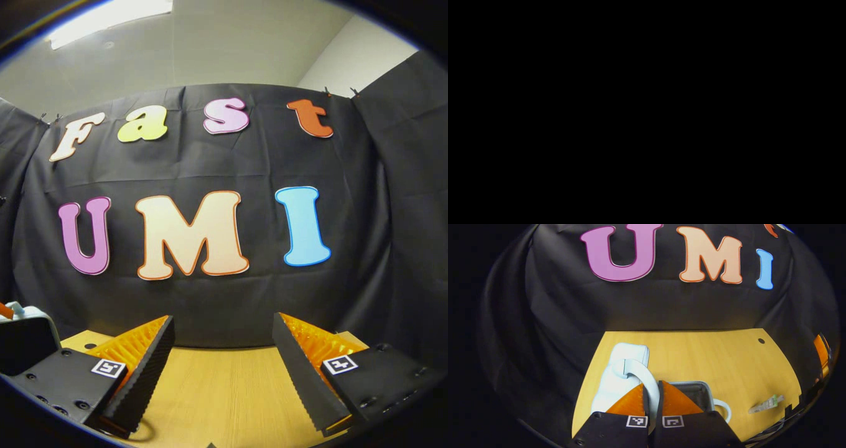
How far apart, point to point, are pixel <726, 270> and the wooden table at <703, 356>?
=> 48 centimetres.
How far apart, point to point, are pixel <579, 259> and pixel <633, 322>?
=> 46 centimetres.
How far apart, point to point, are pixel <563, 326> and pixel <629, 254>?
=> 58 centimetres.
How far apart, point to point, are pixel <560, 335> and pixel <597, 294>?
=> 41 centimetres.
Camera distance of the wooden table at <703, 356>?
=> 53 centimetres.
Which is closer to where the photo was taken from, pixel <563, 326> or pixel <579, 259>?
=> Pixel <579, 259>.
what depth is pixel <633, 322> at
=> 65 centimetres.
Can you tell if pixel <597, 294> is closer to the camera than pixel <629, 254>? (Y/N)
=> N.
